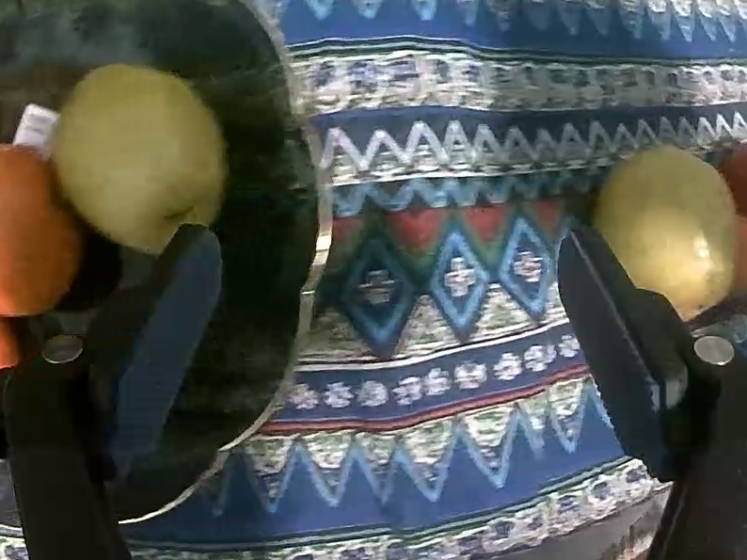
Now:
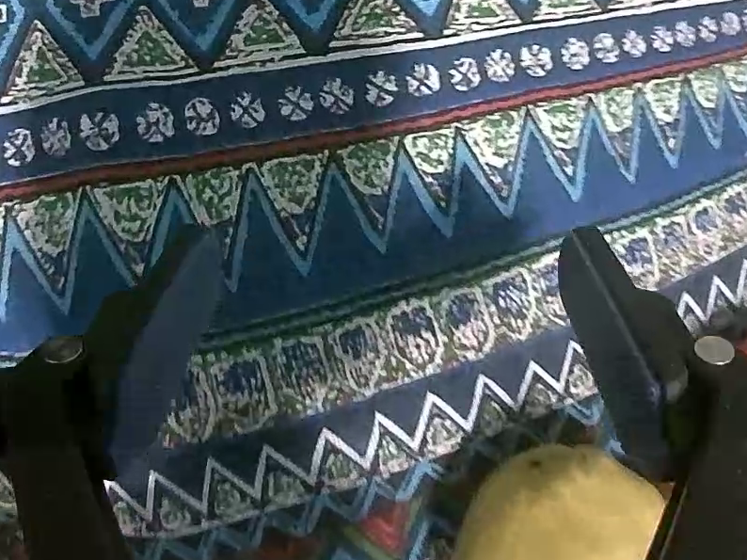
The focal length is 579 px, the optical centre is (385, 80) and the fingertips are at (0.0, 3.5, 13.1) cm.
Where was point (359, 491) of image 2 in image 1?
[531, 177]
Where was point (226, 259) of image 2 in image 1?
[466, 9]
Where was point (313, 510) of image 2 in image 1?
[505, 185]
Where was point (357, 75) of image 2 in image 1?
out of view
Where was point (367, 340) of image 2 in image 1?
[535, 77]
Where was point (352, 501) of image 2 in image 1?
[527, 182]
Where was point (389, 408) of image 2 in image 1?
[546, 125]
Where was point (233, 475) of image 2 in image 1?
[464, 141]
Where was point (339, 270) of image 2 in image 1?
[520, 34]
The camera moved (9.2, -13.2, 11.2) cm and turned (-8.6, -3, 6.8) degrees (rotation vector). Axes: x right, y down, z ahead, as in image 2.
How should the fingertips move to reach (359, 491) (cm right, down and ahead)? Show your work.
Same point in image 1: (531, 177)
Lens distortion: too large to triangulate
Depth by eye: about 14.7 cm
Right of the camera: about -0.8 cm
Down from the camera: about 12.8 cm
From the fingertips = (right, down, depth) - fingertips = (-0.8, 12.8, 14.7) - (0.0, 3.5, 13.1) = (-0.8, 9.3, 1.6) cm
Between the fingers? no
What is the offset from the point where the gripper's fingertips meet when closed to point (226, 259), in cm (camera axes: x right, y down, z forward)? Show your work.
Same point in image 1: (466, 9)
Lens distortion: small
Corrected for the turn = (466, 9) rotated by (8.6, 3, -6.8) degrees = (486, -94)
Shift in y = -94 - 259 = -353 px
Pixels from centre = -94 - 80 = -174 px
Depth = (focal length * move down - pixels from centre * move ahead) / shift = (579 * (-13.2) - (-174) * 11.2) / (-353) = (-7642.8 - (-1948.8)) / (-353) = -5694 / (-353) = 16.1 cm
Right of the camera: about -4.7 cm
Down from the camera: about 5.3 cm
From the fingertips = (right, down, depth) - fingertips = (-4.7, 5.3, 16.1) - (0.0, 3.5, 13.1) = (-4.7, 1.8, 3.0) cm
Between the fingers? no
